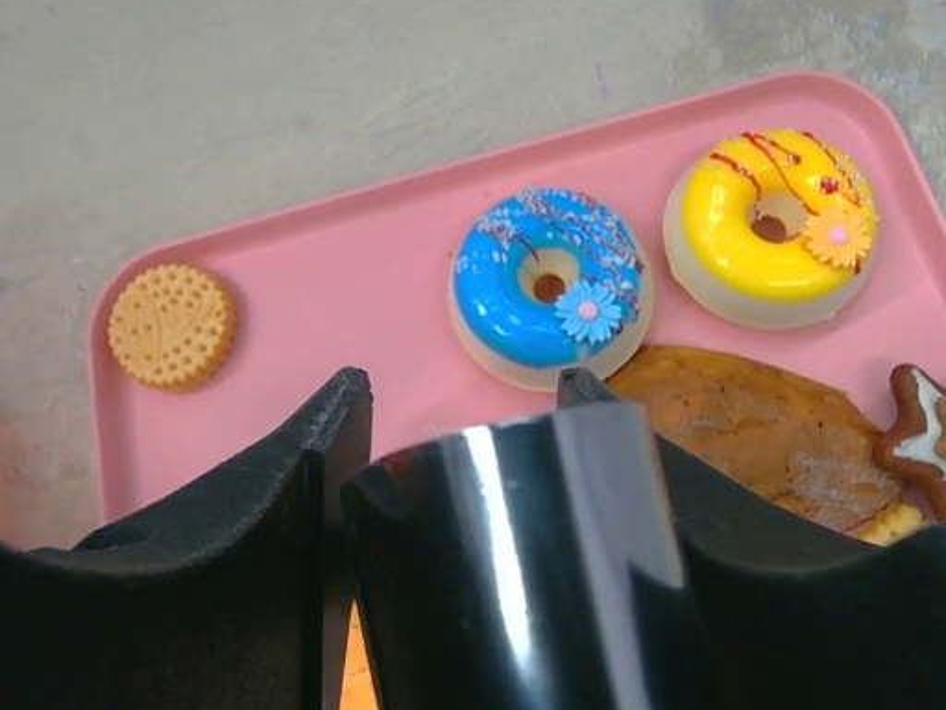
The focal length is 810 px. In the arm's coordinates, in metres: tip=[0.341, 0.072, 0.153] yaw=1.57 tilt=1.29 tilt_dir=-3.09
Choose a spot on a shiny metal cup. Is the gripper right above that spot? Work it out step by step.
Shiny metal cup: at (531, 622)
Going straight down, the gripper lands at: (542, 493)
Error right in the picture ≈ 0.019 m
Error up in the picture ≈ -0.042 m
Picture right, in the arm's axes = (cos(yaw), sin(yaw)) = (cos(1.57), sin(1.57)) = (0.001, 1.000)
Picture up, in the arm's axes = (-sin(yaw), cos(yaw)) = (-1.000, 0.001)
Move = error right * picture right + error up * picture up = 0.019 * (0.001, 1.000) + (-0.042) * (-1.000, 0.001) = (0.042, 0.019) m
New position = tip + move = (0.341, 0.072) + (0.042, 0.019) = (0.383, 0.091) m
Length of the move = sqrt(0.042^2 + 0.019^2) = 0.046 m
Lined up (within 0.02 m)? 0.046 >= 0.02, so no
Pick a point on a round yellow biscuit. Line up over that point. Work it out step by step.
Round yellow biscuit: at (172, 311)
Going straight down, the gripper lands at: (542, 493)
Error right in the picture ≈ -0.132 m
Error up in the picture ≈ 0.066 m
Picture right, in the arm's axes = (cos(yaw), sin(yaw)) = (cos(1.57), sin(1.57)) = (0.001, 1.000)
Picture up, in the arm's axes = (-sin(yaw), cos(yaw)) = (-1.000, 0.001)
Move = error right * picture right + error up * picture up = -0.132 * (0.001, 1.000) + 0.066 * (-1.000, 0.001) = (-0.066, -0.132) m
New position = tip + move = (0.341, 0.072) + (-0.066, -0.132) = (0.275, -0.060) m
Length of the move = sqrt((-0.066)^2 + (-0.132)^2) = 0.148 m
Lined up before moving (within 0.02 m)? 0.148 >= 0.02, so no
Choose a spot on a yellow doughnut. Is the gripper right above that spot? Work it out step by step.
Yellow doughnut: at (771, 209)
Going straight down, the gripper lands at: (542, 493)
Error right in the picture ≈ 0.082 m
Error up in the picture ≈ 0.085 m
Picture right, in the arm's axes = (cos(yaw), sin(yaw)) = (cos(1.57), sin(1.57)) = (0.001, 1.000)
Picture up, in the arm's axes = (-sin(yaw), cos(yaw)) = (-1.000, 0.001)
Move = error right * picture right + error up * picture up = 0.082 * (0.001, 1.000) + 0.085 * (-1.000, 0.001) = (-0.085, 0.082) m
New position = tip + move = (0.341, 0.072) + (-0.085, 0.082) = (0.256, 0.154) m
Length of the move = sqrt((-0.085)^2 + 0.082^2) = 0.118 m
Lined up (within 0.02 m)? 0.118 >= 0.02, so no
